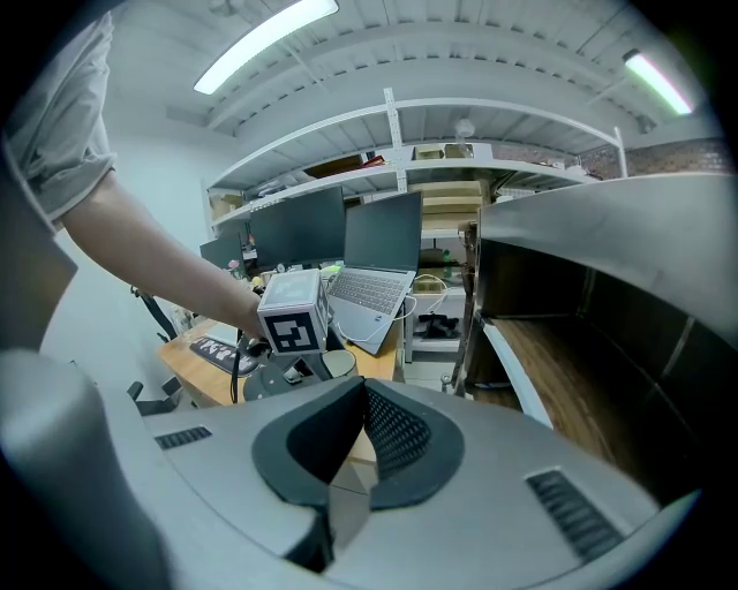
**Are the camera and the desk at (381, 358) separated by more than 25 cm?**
yes

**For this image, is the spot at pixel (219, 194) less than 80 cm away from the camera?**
no

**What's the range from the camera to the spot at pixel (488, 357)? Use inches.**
20.0

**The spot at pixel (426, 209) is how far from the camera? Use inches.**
38.2

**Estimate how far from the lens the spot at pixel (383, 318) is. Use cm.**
45.4

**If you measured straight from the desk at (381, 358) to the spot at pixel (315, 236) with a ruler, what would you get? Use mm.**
688

